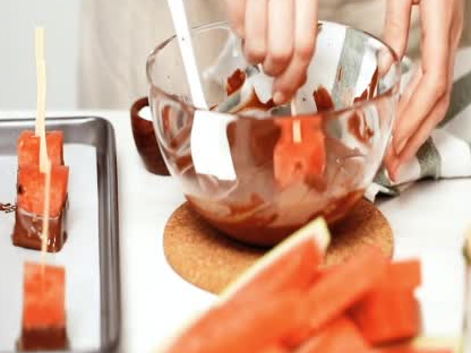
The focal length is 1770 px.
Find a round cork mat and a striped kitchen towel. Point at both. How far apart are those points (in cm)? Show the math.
Round cork mat: pixel (236, 257), depth ≈ 148.6 cm
Striped kitchen towel: pixel (460, 117), depth ≈ 170.1 cm
Difference across the image ≈ 24.5 cm
Depth difference = 170.1 - 148.6 = 21.5 cm
Straight-line distance = √(difference across the image² + depth difference²) = √(24.5² + 21.5²) = 32.6 cm
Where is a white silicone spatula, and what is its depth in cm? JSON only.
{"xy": [203, 119], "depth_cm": 142.4}
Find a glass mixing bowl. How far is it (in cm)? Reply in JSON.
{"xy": [268, 140], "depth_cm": 141.6}
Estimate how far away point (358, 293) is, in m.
1.231
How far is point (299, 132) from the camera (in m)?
1.415
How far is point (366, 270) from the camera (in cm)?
123.9
